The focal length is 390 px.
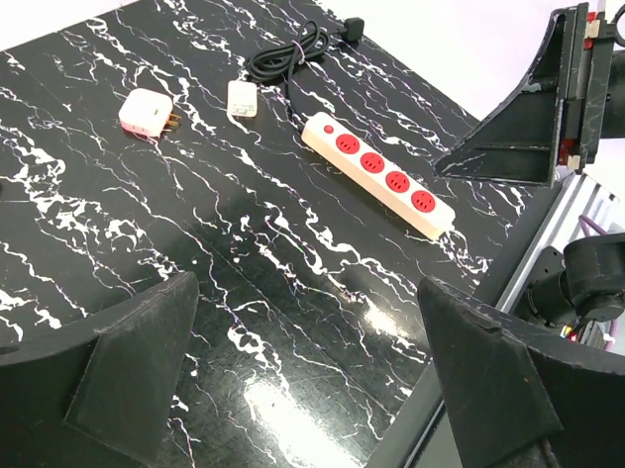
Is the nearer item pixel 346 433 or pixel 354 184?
pixel 346 433

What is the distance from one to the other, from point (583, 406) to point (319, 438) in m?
0.387

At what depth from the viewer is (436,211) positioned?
53.5 centimetres

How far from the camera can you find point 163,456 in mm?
360

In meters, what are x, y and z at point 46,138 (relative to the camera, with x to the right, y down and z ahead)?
(-0.336, -0.121, 0.483)

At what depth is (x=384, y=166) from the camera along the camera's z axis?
550mm

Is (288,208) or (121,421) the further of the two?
(288,208)

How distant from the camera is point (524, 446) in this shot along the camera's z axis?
0.078 meters

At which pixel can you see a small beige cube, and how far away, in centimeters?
(244, 98), 55.9 centimeters

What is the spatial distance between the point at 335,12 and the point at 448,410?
794 millimetres

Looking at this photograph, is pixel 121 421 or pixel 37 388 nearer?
pixel 37 388

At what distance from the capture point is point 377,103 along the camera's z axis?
25.73 inches

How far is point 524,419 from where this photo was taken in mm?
78

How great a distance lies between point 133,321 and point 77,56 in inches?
24.03

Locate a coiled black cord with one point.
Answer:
(293, 55)

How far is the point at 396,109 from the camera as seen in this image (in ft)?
2.158

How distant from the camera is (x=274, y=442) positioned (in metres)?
0.387

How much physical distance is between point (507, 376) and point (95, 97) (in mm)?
601

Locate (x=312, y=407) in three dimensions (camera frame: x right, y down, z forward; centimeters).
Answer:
(0.0, 18.6, 41.1)
